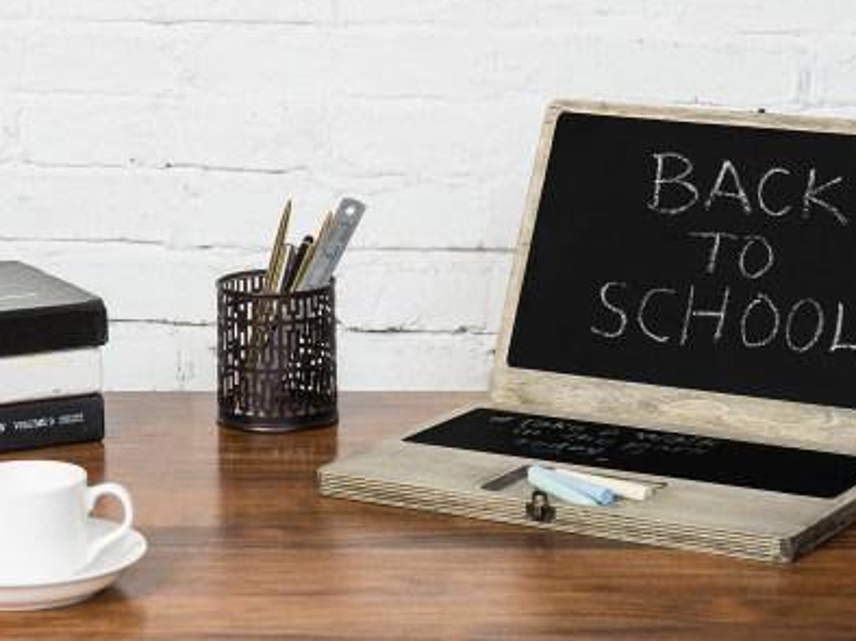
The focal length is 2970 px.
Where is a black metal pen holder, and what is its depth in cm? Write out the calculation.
Position in the image: (277, 355)
Edge pixels: (261, 270), (290, 431)
Apparent size = √((290 - 261)² + (431 - 270)²) = 164 px
Actual size ≈ 10.5 cm
Distance = focal length · actual size / apparent size = 2970 · 10.5 / 164 = 190.2 cm
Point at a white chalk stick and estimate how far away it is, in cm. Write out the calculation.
Position in the image: (613, 485)
Edge pixels: (557, 470), (650, 494)
Apparent size = √((650 - 557)² + (494 - 470)²) = 96 px
Actual size ≈ 5.6 cm
Distance = focal length · actual size / apparent size = 2970 · 5.6 / 96 = 173.2 cm
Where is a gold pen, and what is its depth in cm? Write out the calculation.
Position in the image: (279, 250)
Edge pixels: (268, 292), (290, 200)
Apparent size = √((290 - 268)² + (292 - 200)²) = 95 px
Actual size ≈ 6.1 cm
Distance = focal length · actual size / apparent size = 2970 · 6.1 / 95 = 190.7 cm
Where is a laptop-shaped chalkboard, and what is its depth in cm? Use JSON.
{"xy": [711, 331], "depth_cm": 186.6}
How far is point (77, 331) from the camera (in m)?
1.870
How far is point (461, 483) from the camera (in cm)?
173.6
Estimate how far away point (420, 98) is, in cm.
219.7
